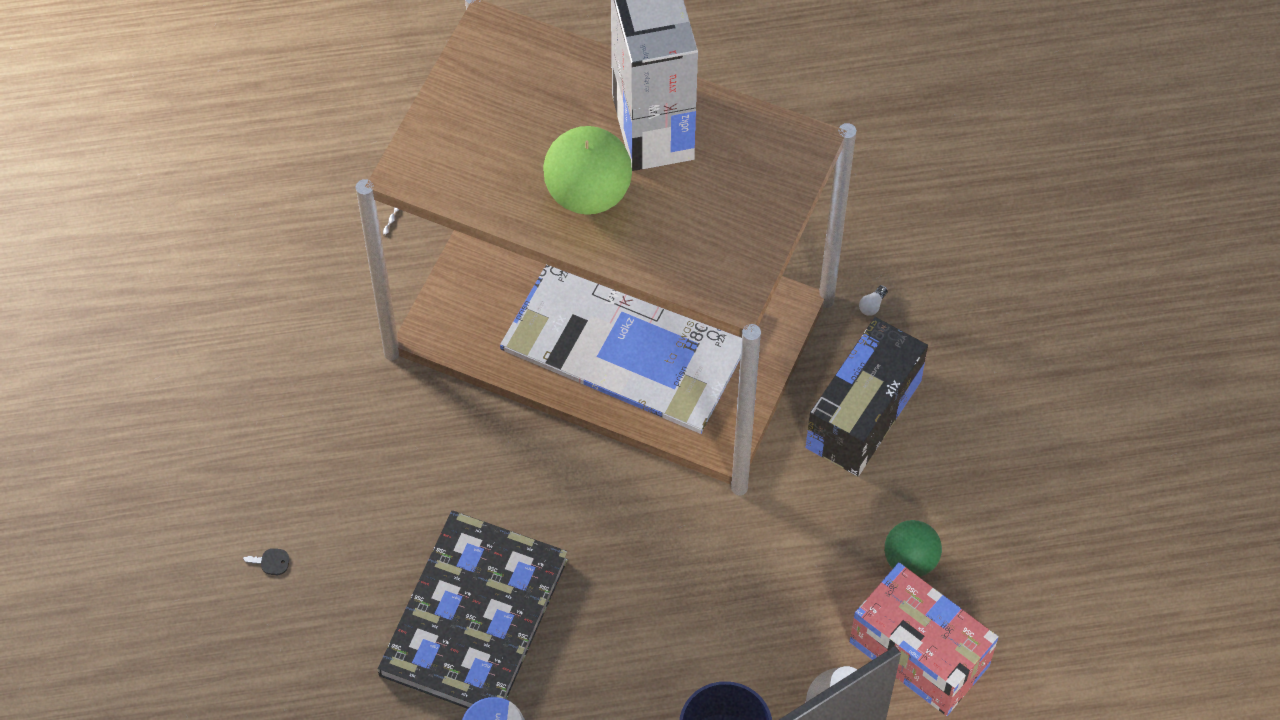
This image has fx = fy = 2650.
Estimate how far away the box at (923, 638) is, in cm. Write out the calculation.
Physical span ≈ 12.9 cm
Edges: (868, 597), (977, 679)
Span in the image = √((977 − 868)² + (679 − 597)²) = 136 px
Depth = focal length × physical span ÷ span in the image = 2650 × 12.9 ÷ 136 = 251.4 cm
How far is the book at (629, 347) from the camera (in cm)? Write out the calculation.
Physical span ≈ 22.9 cm
Edges: (524, 303), (725, 387)
Span in the image = √((725 − 524)² + (387 − 303)²) = 218 px
Depth = focal length × physical span ÷ span in the image = 2650 × 22.9 ÷ 218 = 278.4 cm
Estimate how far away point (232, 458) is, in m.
2.701
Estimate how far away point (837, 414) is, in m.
2.637
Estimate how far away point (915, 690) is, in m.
2.573
